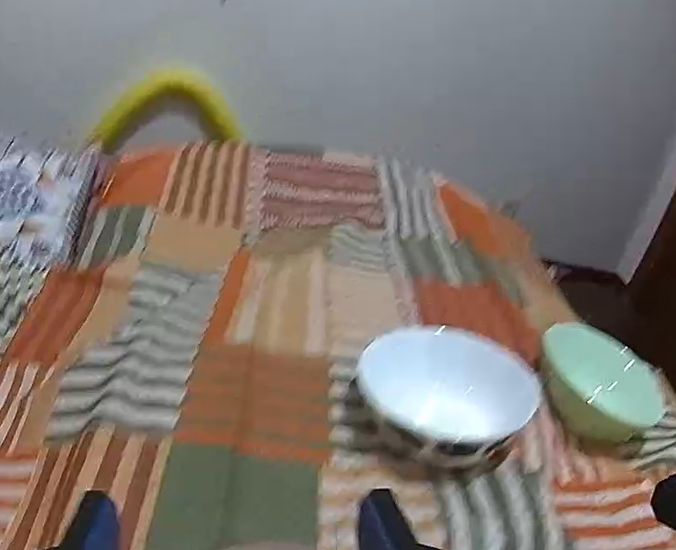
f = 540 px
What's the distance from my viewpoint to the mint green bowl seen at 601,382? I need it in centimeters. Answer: Roughly 49.9 cm from the viewpoint.
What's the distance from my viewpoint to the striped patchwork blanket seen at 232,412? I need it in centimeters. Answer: Roughly 38.5 cm from the viewpoint.
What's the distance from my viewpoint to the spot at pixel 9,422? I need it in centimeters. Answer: Roughly 38.5 cm from the viewpoint.
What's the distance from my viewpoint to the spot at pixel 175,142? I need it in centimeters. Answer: Roughly 148.2 cm from the viewpoint.
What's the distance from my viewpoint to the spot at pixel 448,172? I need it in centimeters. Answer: Roughly 184.5 cm from the viewpoint.
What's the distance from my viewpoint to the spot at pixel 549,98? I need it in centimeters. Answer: Roughly 178.5 cm from the viewpoint.
